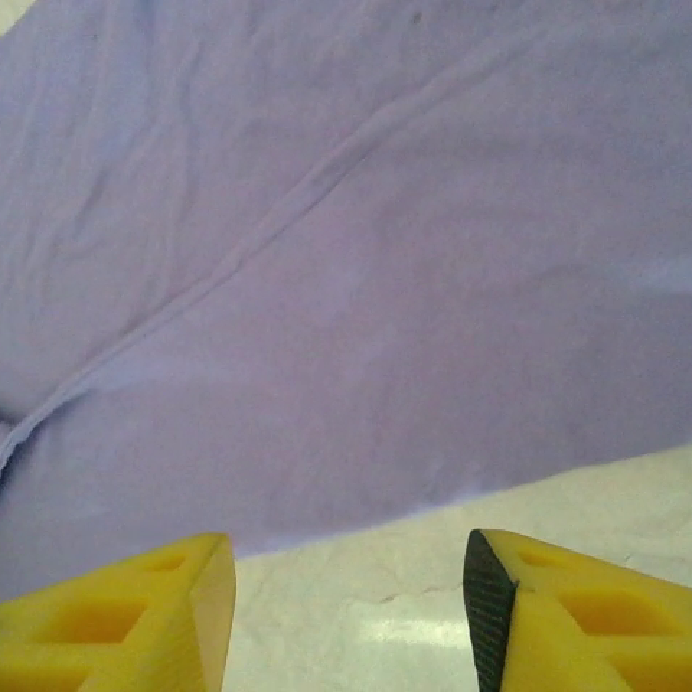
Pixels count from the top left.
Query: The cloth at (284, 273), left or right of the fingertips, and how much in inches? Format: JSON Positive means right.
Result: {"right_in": -1.1}
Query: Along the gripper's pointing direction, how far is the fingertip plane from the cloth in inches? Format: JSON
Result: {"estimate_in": 7.5}
